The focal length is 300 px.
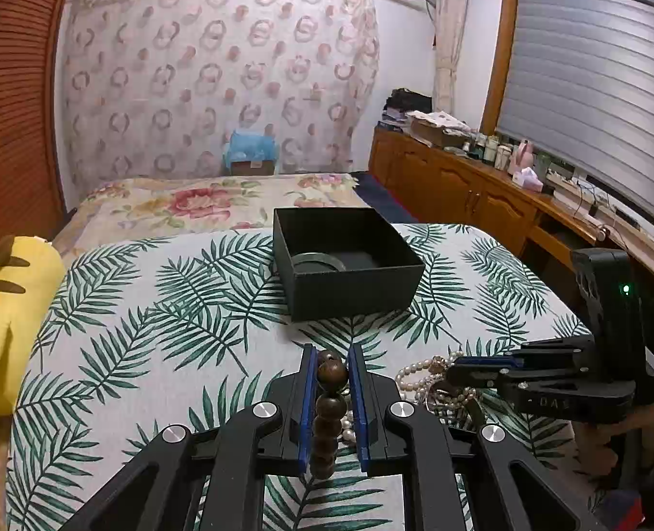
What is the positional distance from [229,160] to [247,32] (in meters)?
0.95

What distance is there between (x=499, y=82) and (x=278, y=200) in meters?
1.72

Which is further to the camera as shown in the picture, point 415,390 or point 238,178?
point 238,178

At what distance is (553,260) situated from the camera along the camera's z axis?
1.27 meters

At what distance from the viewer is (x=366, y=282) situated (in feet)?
0.86

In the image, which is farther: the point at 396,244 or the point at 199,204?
the point at 199,204

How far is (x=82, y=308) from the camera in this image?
0.764ft

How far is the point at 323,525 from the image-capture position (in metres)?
0.13

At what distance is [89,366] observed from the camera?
0.18 meters

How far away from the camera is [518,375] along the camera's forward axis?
0.533ft

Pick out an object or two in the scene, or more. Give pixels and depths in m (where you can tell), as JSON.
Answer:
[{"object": "open black box", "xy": [342, 259]}, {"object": "leaf-print cloth", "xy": [140, 312], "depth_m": 0.249}]

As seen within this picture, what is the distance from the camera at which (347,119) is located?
2.09 meters

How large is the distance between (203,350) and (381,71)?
7.910 feet

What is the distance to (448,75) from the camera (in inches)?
69.06

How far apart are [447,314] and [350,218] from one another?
0.16m

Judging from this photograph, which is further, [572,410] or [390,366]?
[390,366]

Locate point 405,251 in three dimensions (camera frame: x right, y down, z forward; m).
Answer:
(0.083, -0.015, 0.307)

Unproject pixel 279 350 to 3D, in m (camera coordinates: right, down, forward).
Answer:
(-0.040, 0.071, 0.241)
